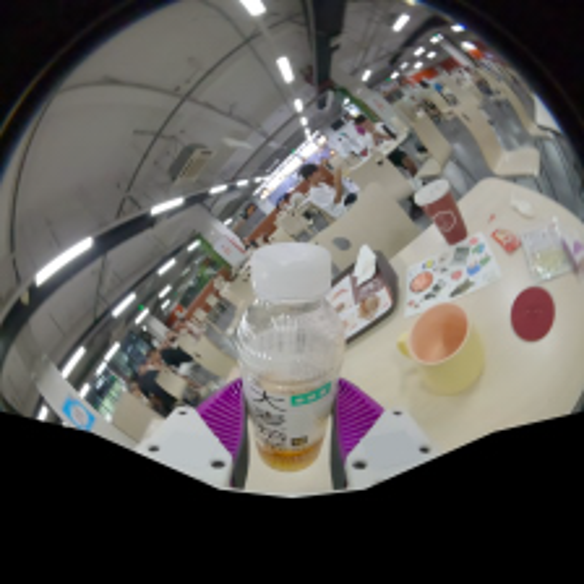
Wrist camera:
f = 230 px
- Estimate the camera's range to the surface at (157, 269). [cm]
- Approximately 649.0 cm.
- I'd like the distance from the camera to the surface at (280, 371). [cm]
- About 8.7 cm.
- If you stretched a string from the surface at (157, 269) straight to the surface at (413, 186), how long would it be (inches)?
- My estimate is 288.1 in.
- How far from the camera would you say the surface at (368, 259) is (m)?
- The surface at (368, 259) sits about 0.592 m away.
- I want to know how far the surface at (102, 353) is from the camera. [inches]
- Its depth is about 196.3 in.
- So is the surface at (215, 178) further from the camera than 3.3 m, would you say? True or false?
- True.
